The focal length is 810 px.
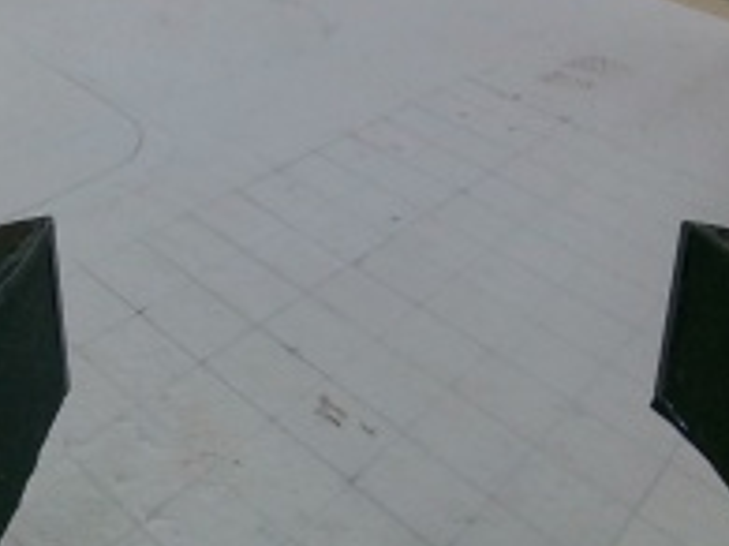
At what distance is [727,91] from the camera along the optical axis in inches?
14.99

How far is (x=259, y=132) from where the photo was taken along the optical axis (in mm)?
289

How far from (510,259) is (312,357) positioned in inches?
3.05

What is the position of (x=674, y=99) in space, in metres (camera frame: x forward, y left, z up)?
(0.365, -0.134, 0.077)

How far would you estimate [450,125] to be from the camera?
316 mm

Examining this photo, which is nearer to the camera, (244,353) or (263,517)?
(263,517)

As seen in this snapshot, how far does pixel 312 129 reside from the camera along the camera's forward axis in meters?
0.296

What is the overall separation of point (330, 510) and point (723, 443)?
0.097 m

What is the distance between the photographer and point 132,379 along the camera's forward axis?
191 millimetres

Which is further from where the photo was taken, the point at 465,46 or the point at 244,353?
the point at 465,46

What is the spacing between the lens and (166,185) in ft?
0.838

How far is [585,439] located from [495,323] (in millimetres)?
41

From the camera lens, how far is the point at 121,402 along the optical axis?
186 mm

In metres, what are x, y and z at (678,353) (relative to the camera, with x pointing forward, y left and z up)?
(0.104, -0.038, -0.010)

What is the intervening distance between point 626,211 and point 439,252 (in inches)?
3.04

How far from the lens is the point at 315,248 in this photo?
0.793 feet

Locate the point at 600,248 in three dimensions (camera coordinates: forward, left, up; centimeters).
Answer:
(26.5, -7.3, 0.8)

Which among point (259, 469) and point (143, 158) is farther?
point (143, 158)

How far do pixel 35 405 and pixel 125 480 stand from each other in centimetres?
8.7

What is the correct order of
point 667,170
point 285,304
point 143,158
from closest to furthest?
point 285,304 → point 143,158 → point 667,170

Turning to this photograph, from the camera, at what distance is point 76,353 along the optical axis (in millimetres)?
195

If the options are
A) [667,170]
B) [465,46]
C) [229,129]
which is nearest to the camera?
[229,129]

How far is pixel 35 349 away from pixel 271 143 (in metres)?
0.202
